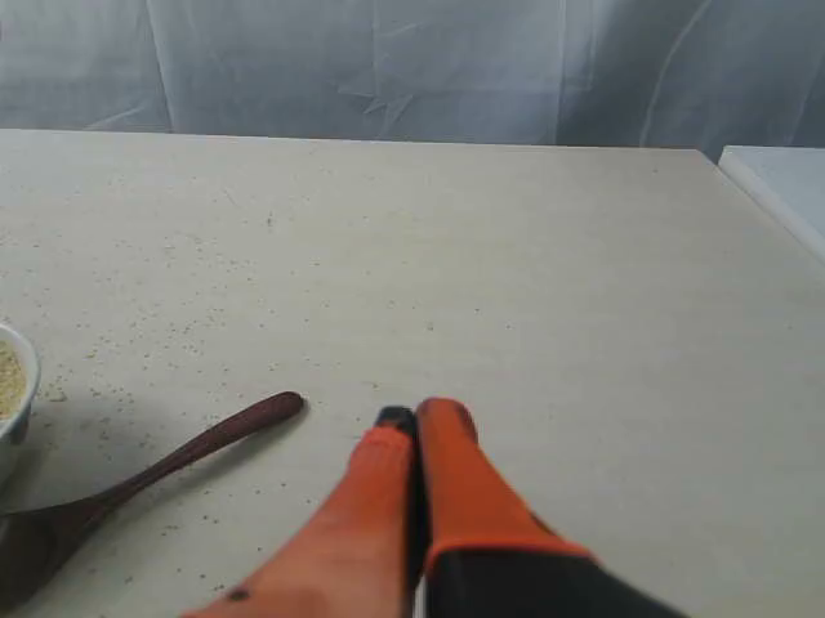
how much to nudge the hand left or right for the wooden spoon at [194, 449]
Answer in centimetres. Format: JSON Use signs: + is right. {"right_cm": -10.7}
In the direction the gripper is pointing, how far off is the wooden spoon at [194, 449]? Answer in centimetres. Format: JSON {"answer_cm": 16.9}
